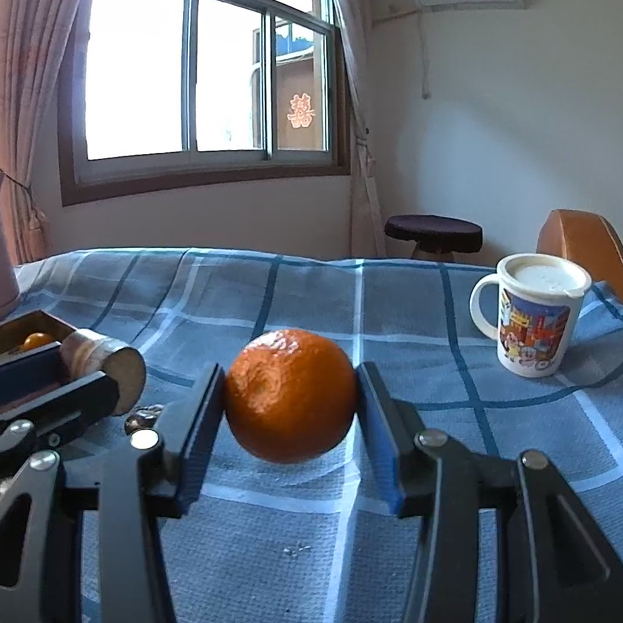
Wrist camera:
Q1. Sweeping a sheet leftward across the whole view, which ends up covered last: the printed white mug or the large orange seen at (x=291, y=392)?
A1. the large orange

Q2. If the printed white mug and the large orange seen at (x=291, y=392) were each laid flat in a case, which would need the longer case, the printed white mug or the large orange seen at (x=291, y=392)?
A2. the printed white mug

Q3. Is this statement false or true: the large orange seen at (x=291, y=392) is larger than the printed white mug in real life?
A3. false

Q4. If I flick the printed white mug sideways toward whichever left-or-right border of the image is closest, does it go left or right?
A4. right

